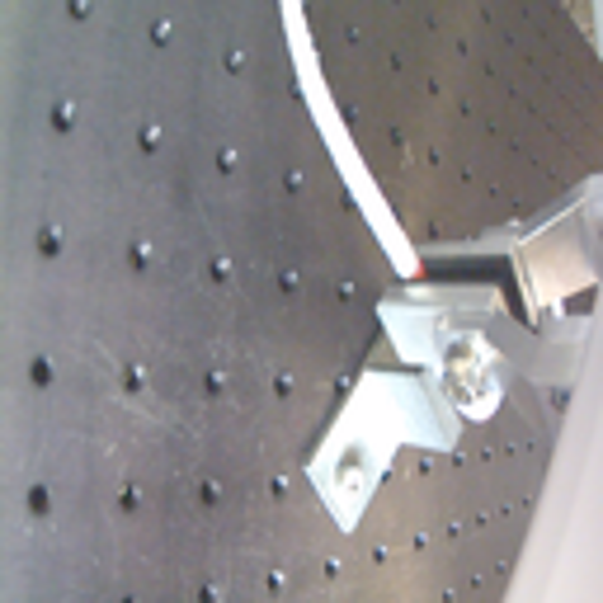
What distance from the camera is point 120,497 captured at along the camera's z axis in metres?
0.12

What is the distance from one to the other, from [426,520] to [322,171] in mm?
115

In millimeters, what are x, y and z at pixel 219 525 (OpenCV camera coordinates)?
(-23, 49, 138)

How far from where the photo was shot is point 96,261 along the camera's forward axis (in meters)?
0.12

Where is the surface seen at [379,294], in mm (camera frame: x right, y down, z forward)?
(30, -2, 179)

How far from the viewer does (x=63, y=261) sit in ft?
0.37

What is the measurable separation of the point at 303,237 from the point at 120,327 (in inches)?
2.50

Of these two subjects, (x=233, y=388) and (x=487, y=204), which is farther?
(x=487, y=204)

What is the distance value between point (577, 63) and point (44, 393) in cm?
37.3

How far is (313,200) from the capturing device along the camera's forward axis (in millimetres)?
162

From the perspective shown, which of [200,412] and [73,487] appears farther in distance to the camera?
[200,412]

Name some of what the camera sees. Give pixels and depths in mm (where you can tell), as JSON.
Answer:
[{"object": "cable", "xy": [355, 157]}, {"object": "fixture", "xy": [393, 431], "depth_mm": 178}]

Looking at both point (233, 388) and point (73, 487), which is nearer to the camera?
point (73, 487)

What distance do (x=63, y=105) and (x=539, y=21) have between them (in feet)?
0.95

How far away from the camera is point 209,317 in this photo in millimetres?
138

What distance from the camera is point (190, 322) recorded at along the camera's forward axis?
0.442ft

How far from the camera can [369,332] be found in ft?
0.58

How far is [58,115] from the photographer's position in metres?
0.11
